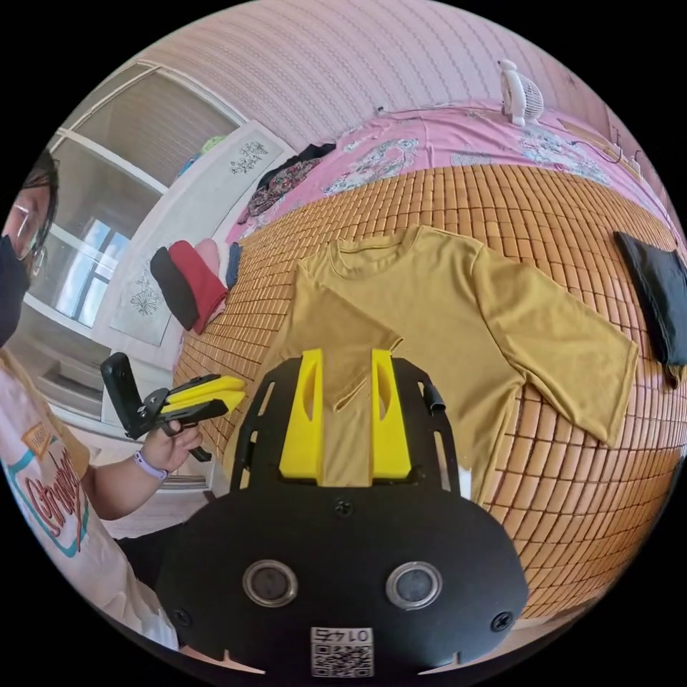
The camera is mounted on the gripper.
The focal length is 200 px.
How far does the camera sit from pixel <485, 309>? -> Roughly 230 mm
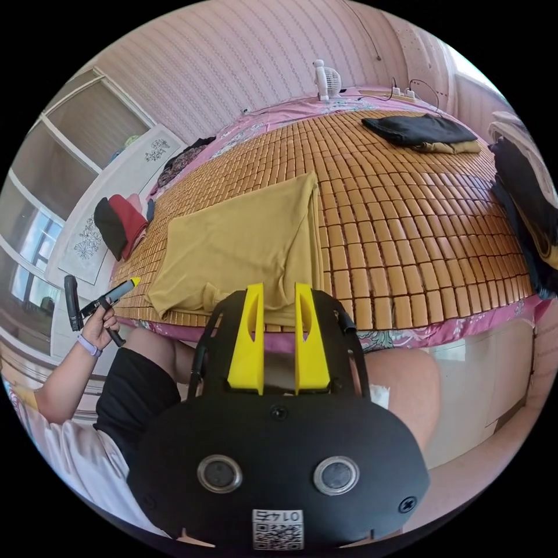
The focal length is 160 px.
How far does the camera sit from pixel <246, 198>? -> Roughly 358 mm
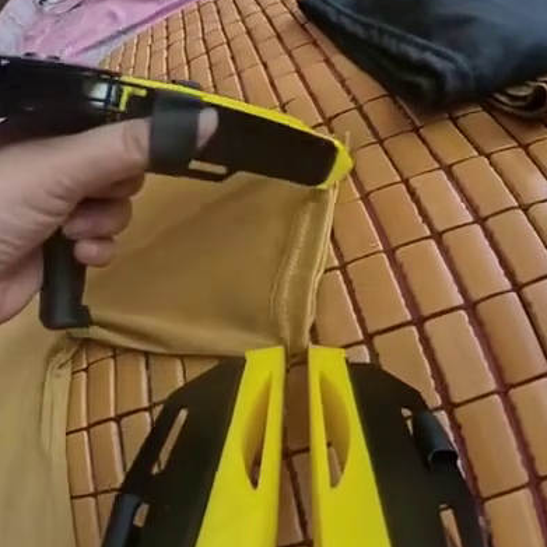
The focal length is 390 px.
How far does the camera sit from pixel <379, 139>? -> Roughly 257 mm
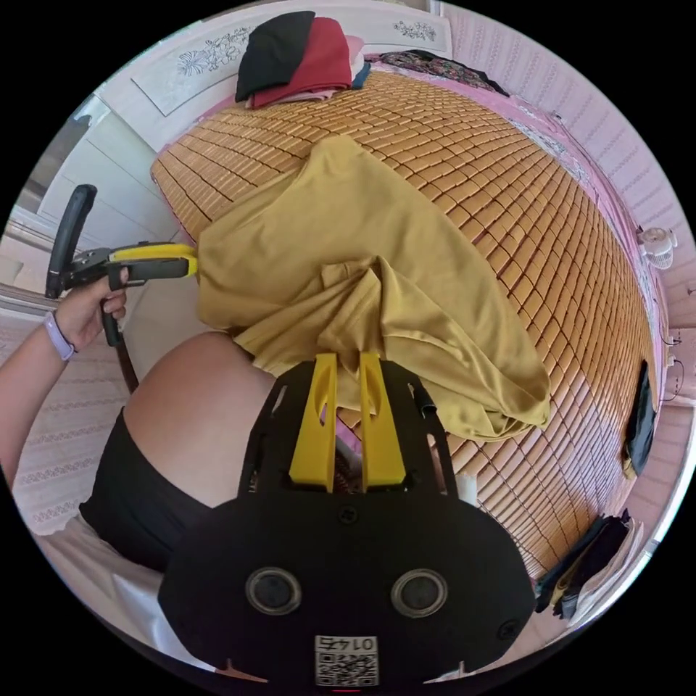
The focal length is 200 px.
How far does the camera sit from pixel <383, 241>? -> Roughly 204 mm
